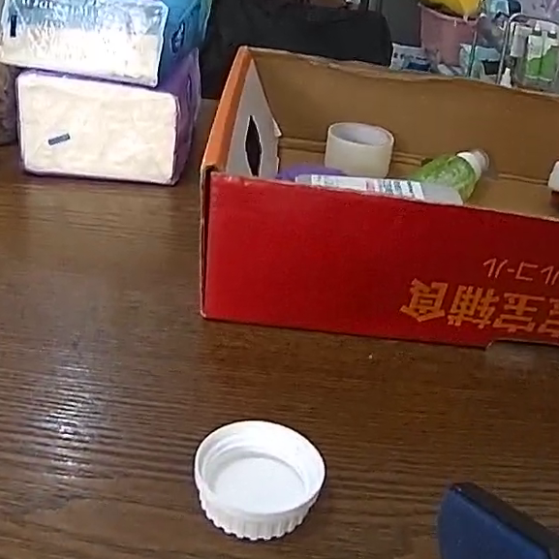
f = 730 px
1. Should a planner that only sees the left half of the picture be able to grasp the red box at <493, 275>?
no
2. A crop window starts centred on the image; to move it farther from the red box at <493, 275>, should it slide left or right?
left
